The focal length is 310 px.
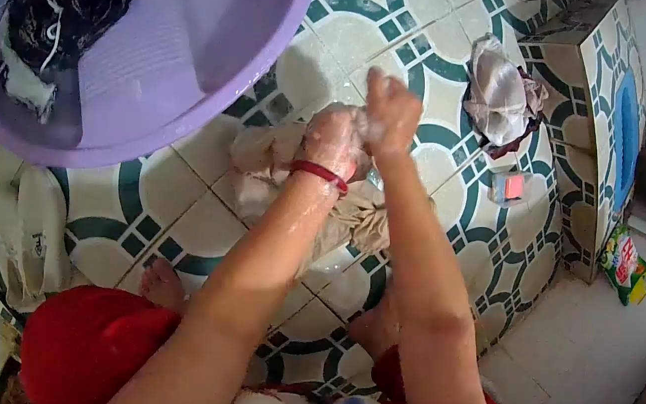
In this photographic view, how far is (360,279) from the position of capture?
0.62 meters

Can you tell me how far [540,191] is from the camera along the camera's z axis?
0.73 meters

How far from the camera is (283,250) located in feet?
0.99

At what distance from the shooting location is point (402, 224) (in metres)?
0.34

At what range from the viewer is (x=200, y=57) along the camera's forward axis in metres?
0.34

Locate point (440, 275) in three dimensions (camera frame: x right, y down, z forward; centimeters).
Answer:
(12.8, 7.7, 30.6)

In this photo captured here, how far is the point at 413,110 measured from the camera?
33.3 cm

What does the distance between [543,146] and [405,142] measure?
0.62 m

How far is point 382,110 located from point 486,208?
0.49 m

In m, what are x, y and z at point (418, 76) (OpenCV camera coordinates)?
(0.181, -0.241, 0.527)

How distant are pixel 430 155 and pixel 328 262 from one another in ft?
0.97

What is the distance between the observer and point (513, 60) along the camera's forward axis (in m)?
0.56

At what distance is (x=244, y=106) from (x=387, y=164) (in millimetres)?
249

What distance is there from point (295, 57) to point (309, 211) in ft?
0.94

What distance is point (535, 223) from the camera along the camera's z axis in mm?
762

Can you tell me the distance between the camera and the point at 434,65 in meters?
0.53

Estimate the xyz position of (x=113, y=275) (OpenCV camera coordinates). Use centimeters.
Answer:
(-37.5, 12.3, 44.4)

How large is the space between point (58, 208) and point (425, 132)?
68.3 centimetres
